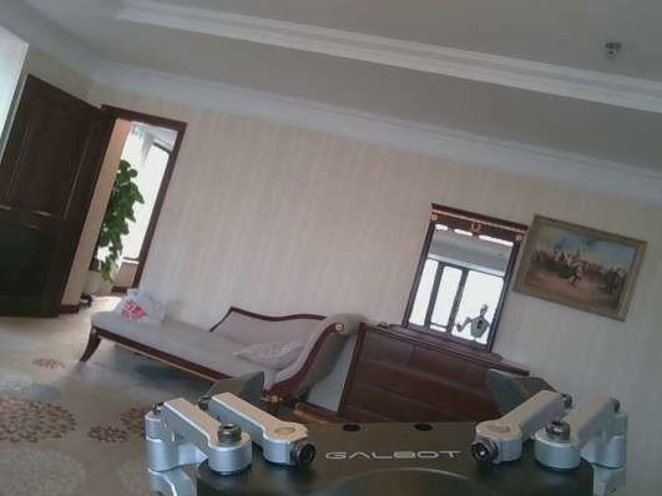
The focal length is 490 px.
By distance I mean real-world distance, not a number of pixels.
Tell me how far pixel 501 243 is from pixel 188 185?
2582 millimetres

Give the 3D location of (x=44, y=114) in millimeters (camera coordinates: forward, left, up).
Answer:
(3997, 2258, 1055)

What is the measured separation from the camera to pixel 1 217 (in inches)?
151.74

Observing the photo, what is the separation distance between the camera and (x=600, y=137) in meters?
3.093

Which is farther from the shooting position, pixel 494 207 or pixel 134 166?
pixel 134 166

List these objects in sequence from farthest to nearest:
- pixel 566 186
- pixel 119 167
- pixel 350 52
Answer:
pixel 119 167 > pixel 566 186 > pixel 350 52

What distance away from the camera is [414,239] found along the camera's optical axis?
12.292ft

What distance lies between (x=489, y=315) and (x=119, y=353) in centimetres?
288.5

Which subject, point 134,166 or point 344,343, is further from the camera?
point 134,166

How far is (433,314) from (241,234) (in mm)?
1669

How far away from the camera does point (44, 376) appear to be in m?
3.006

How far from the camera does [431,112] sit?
136.71 inches

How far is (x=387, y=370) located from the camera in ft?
10.652

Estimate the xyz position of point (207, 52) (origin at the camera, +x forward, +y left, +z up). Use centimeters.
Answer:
(354.1, 86.4, 137.0)

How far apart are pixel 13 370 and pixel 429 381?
100.28 inches

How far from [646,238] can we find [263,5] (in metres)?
2.965

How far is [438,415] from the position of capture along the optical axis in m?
3.110

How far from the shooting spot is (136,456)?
2.369 meters

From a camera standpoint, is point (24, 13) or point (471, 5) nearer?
point (471, 5)

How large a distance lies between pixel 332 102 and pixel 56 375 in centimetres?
269.2

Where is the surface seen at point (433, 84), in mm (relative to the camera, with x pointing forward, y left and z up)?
(3018, -626, 1001)

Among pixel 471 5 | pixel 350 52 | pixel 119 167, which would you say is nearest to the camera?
pixel 471 5

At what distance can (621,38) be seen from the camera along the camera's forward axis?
2307mm
